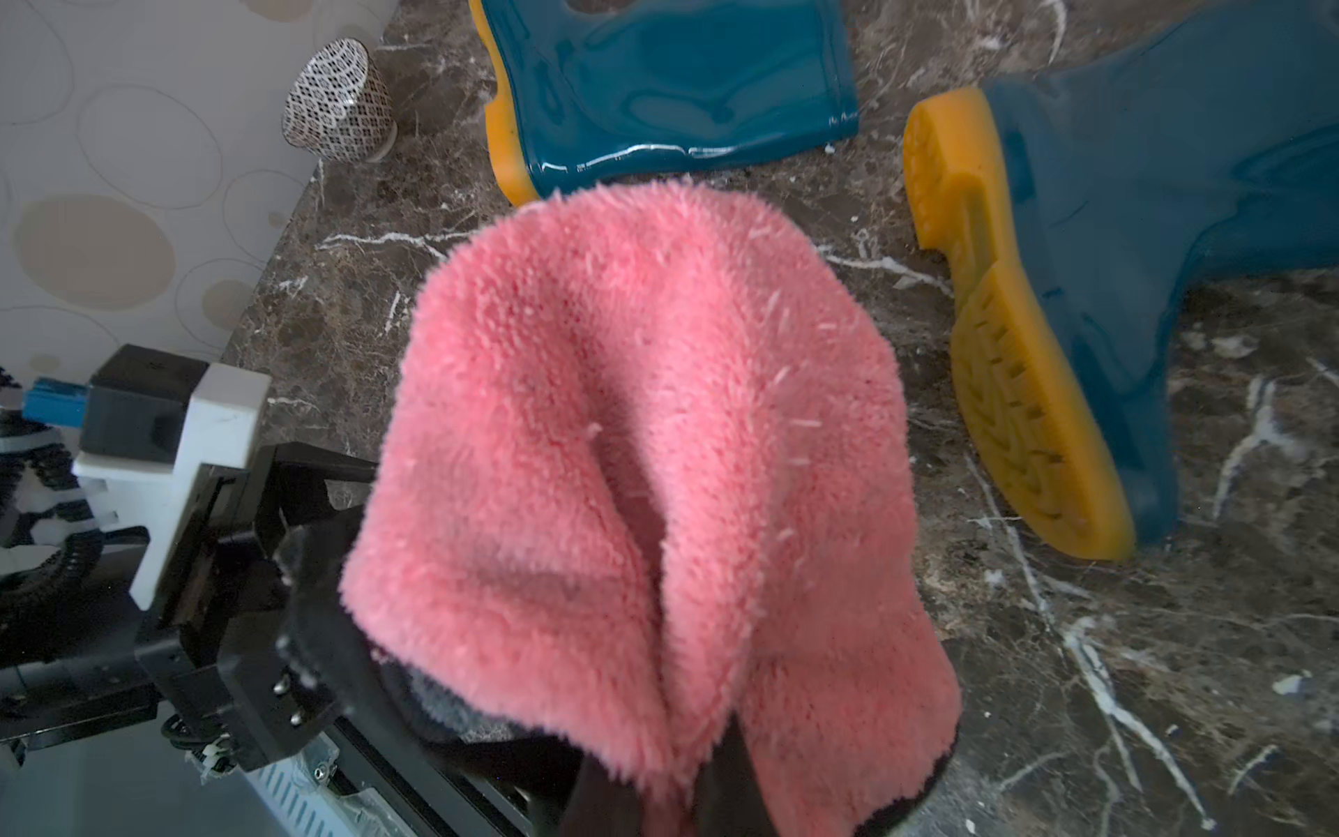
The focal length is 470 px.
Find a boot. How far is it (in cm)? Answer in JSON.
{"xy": [667, 85], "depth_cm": 35.2}
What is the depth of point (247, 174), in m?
0.544
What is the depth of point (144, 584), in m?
0.185
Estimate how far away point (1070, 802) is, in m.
0.222
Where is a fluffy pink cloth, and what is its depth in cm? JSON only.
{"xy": [630, 556], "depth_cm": 7.1}
